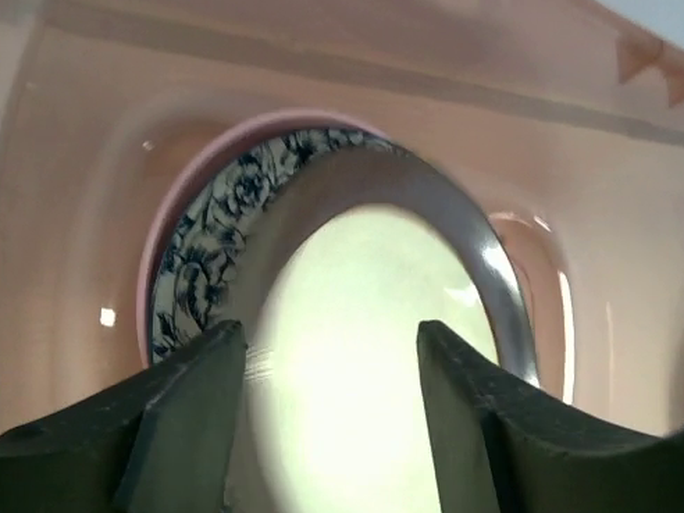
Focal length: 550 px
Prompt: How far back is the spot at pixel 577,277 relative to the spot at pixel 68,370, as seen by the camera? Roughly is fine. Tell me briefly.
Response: Roughly 18 centimetres farther from the camera.

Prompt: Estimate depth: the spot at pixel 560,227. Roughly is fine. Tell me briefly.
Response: The spot at pixel 560,227 sits about 45 centimetres away.

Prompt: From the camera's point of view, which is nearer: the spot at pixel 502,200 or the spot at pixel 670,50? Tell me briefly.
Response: The spot at pixel 670,50, it seems.

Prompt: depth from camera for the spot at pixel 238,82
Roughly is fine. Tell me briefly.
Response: The depth is 35 centimetres.

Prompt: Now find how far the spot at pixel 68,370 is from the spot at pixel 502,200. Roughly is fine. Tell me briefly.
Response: Somewhere around 32 centimetres.

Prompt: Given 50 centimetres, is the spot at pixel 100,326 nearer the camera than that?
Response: yep

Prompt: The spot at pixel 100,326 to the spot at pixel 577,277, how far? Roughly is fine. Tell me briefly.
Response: The distance is about 36 centimetres.

